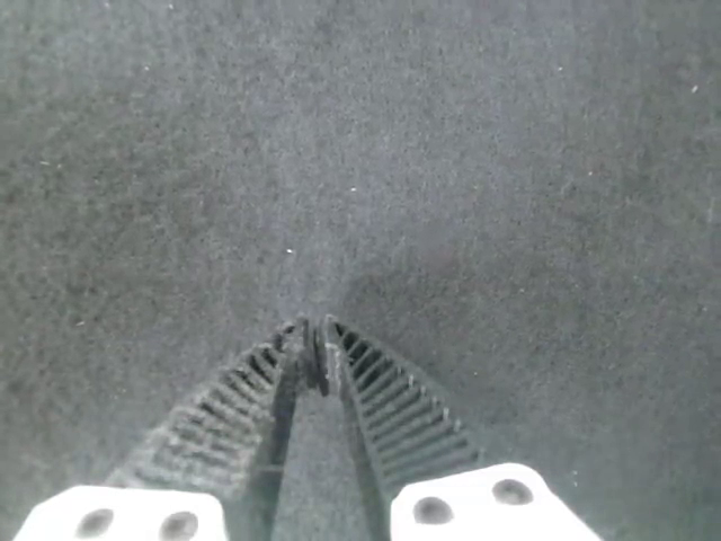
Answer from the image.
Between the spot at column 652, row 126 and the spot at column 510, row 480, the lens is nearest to the spot at column 510, row 480.
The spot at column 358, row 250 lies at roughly 14.6 cm from the camera.
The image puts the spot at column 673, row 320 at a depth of 14.6 cm.
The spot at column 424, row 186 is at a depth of 14.4 cm.
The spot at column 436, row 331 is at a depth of 14.7 cm.
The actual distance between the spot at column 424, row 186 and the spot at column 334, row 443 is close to 7.6 cm.
